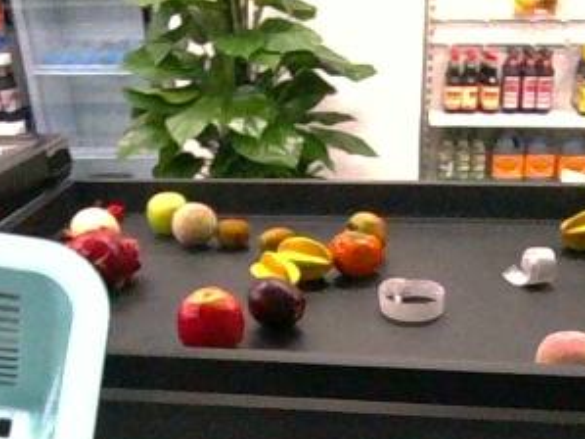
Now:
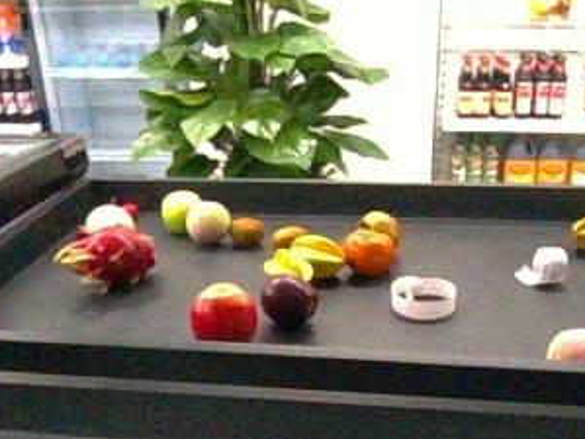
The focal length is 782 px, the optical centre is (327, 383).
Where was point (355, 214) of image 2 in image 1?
[342, 214]
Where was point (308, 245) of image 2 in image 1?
[295, 247]
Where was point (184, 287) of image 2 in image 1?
[170, 290]
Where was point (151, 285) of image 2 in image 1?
[137, 289]
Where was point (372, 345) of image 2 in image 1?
[360, 349]
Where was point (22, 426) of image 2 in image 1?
hidden
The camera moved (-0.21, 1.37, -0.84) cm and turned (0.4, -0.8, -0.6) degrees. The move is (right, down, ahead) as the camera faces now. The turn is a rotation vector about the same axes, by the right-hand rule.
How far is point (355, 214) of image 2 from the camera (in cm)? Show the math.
In image 1: (342, 214)
Lens distortion: small
With the camera's turn undone = (342, 214) rotated by (-0.4, 0.8, 0.6) degrees = (355, 220)
Parallax in y = 220 - 214 = 6 px, too small to triangulate
Estimated depth ≈ 156.1 cm
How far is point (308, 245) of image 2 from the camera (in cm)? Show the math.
In image 1: (295, 247)
Lens distortion: small
With the camera's turn undone = (295, 247) rotated by (-0.4, 0.8, 0.6) degrees = (307, 252)
Parallax in y = 252 - 245 = 7 px, too small to triangulate
Estimated depth ≈ 129.6 cm
